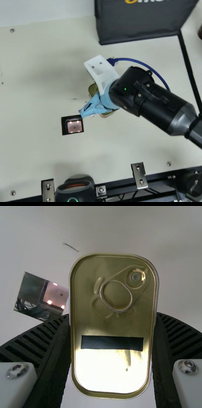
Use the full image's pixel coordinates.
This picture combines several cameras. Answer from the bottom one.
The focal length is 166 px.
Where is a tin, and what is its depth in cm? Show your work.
Pixel: (113, 364)
Edges: (114, 253), (114, 398)
Span in pixels = 398 - 253 = 145 px
Physical span: about 9.4 cm
Depth = focal length * physical span / span in pixels = 166 * 9.4 / 145 = 10.8 cm
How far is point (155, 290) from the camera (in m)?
0.10
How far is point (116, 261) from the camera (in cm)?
9.9
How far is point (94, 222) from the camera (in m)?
0.22
